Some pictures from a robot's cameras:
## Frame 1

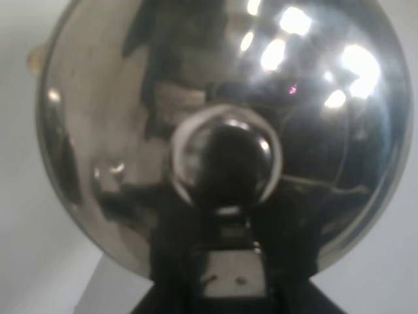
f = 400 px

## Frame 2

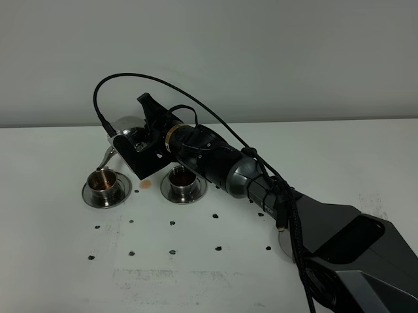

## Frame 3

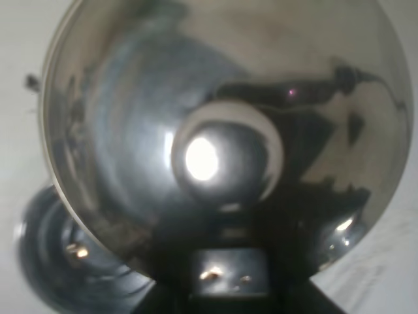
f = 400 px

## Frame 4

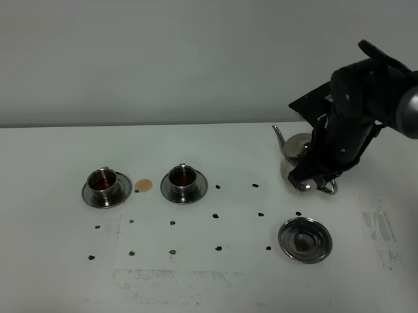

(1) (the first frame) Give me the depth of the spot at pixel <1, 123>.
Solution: 18cm
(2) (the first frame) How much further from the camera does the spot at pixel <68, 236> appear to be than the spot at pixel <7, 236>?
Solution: 5cm
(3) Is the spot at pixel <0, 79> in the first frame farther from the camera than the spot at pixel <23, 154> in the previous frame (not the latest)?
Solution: no
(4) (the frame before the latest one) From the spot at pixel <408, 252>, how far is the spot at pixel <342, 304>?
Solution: 6cm
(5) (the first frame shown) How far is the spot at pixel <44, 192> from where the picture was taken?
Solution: 22cm
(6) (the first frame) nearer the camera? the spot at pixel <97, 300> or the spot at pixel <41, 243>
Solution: the spot at pixel <41, 243>
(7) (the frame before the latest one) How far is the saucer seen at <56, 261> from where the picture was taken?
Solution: 23cm
